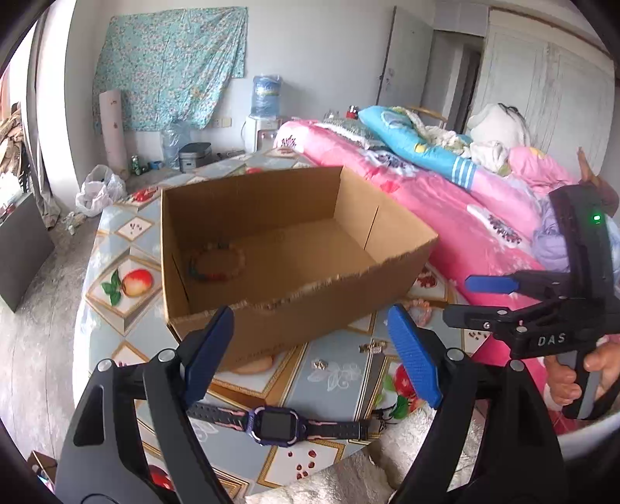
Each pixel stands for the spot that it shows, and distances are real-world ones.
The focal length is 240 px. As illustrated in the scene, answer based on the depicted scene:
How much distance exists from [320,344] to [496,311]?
0.20 metres

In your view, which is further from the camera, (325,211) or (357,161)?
(357,161)

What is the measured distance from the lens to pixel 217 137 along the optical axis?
1.90m

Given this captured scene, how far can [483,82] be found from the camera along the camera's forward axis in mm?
1642

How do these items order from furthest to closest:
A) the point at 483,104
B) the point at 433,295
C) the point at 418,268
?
1. the point at 483,104
2. the point at 433,295
3. the point at 418,268

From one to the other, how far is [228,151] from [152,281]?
2.06 m

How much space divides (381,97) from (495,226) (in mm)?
2450

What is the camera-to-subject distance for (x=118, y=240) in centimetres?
33.1

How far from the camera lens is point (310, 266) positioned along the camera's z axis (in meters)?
0.36

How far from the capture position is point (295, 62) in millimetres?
1716

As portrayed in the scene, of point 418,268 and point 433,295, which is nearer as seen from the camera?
point 418,268

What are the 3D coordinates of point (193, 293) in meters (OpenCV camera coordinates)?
(-0.157, 0.061, 0.286)

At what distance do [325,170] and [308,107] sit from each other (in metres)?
2.12

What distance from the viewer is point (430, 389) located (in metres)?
0.06

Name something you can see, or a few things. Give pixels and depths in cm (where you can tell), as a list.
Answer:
- pink-quilted bed [438,202]: 53.3 cm
- purple smartwatch [273,424]: 17.3 cm
- floral cloth [170,62]
- fruit-patterned counter [116,248]: 31.6 cm

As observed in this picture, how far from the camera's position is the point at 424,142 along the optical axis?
0.74m

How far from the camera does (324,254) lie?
385 millimetres

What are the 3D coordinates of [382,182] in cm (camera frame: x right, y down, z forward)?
(18.0, -16.5, 57.4)
